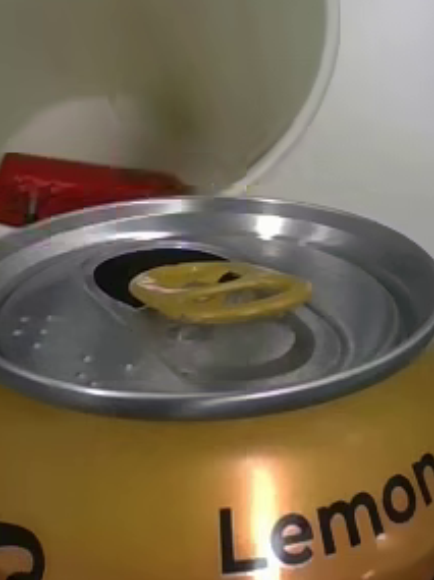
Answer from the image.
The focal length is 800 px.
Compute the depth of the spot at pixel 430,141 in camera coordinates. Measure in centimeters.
It's roughly 56.8cm from the lens.

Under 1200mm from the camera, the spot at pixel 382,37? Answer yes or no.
yes

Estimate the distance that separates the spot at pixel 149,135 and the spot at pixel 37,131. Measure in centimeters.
About 7.2cm apart.

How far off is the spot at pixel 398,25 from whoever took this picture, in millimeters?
Approximately 593mm.

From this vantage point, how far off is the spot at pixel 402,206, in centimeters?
It's about 55.2cm away.

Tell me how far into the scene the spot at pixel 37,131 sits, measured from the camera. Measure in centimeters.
Approximately 50.7cm.

